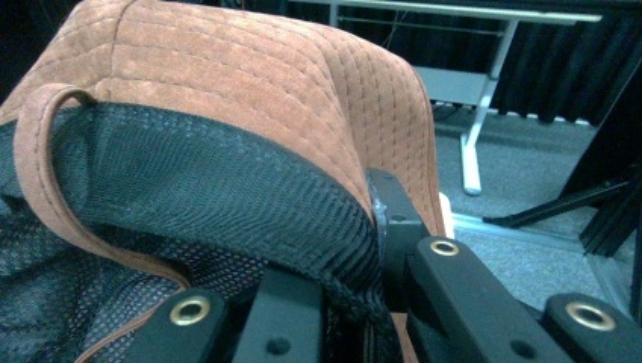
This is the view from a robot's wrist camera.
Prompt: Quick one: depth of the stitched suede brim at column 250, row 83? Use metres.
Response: 0.085 metres

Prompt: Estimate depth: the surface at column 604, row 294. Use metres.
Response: 1.042 metres

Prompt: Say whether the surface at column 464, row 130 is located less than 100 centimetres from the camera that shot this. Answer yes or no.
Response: no

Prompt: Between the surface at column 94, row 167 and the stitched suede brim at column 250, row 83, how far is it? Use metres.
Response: 0.041 metres

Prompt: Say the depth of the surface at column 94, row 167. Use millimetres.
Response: 74 millimetres

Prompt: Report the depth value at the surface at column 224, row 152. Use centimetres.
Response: 7.0 centimetres

